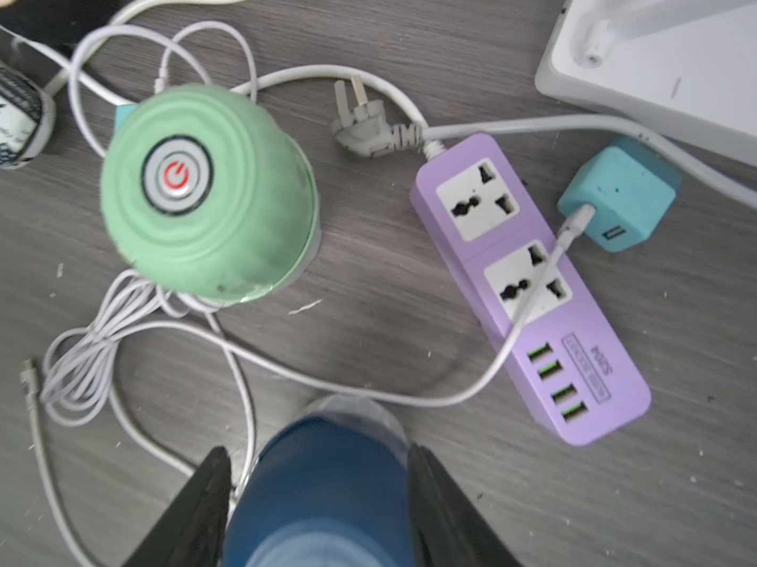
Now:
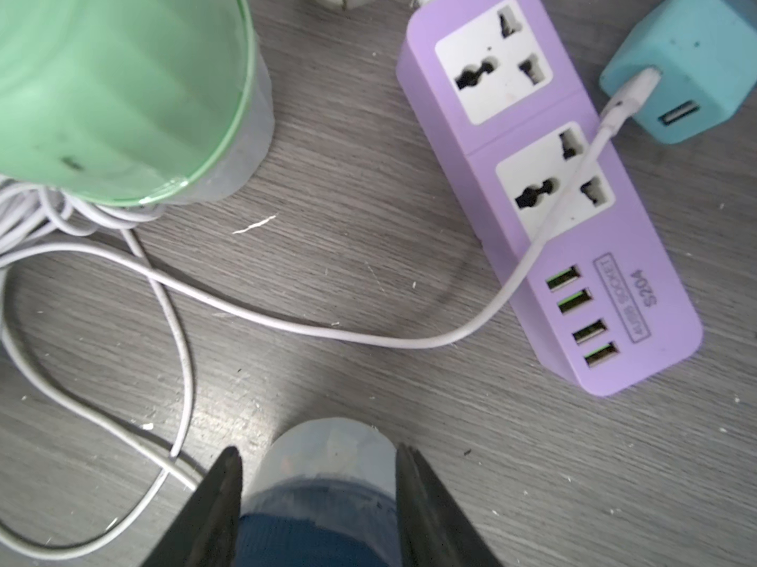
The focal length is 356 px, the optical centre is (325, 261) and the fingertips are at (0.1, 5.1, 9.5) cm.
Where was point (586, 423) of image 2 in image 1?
[577, 472]
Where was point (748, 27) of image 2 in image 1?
[654, 176]
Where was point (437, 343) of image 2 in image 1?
[449, 401]
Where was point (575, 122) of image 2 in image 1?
[538, 240]
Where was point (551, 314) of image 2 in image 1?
[533, 380]
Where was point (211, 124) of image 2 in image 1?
[293, 254]
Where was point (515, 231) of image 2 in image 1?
[501, 317]
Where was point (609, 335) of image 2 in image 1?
[579, 397]
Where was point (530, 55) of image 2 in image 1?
[503, 195]
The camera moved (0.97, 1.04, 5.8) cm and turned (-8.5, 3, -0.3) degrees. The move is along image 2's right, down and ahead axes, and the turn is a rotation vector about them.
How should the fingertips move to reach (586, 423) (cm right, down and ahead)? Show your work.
Match in image 1: (577, 472)
Lens distortion: small
Without the rotation = (577, 472) rotated by (8.5, -3, 0.3) degrees = (533, 402)
Shift in x = 533 − 586 = -53 px
Pixels from centre = 533 − 325 = 208 px
Depth = (focal length × move right − pixels from centre × move ahead) ÷ shift = (356 × 0.97 − 208 × 5.8) ÷ (-53) = (345.32 − 1206.4) ÷ (-53) = -861.08 ÷ (-53) = 16.2 cm
Right of the camera ≈ 11.9 cm
Down from the camera ≈ 7.0 cm
From the fingertips = (right, down, depth) − fingertips = (11.9, 7.0, 16.2) − (0.1, 5.1, 9.5) = (11.8, 1.9, 6.7) cm
Between the fingers? no
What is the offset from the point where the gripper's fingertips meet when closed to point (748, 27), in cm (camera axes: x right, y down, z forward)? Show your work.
Match in image 1: (654, 176)
Lens distortion: small
Without the rotation = (654, 176) rotated by (8.5, -3, 0.3) degrees = (636, 125)
Shift in x = 636 − 748 = -112 px
Pixels from centre = 636 − 325 = 311 px
Depth = (focal length × move right − pixels from centre × move ahead) ÷ shift = (356 × 0.97 − 311 × 5.8) ÷ (-112) = (345.32 − 1803.8) ÷ (-112) = -1458.48 ÷ (-112) = 13.0 cm
Right of the camera ≈ 15.5 cm
Down from the camera ≈ -8.0 cm
From the fingertips = (right, down, depth) − fingertips = (15.5, -8.0, 13.0) − (0.1, 5.1, 9.5) = (15.4, -13.1, 3.5) cm
Between the fingers? no
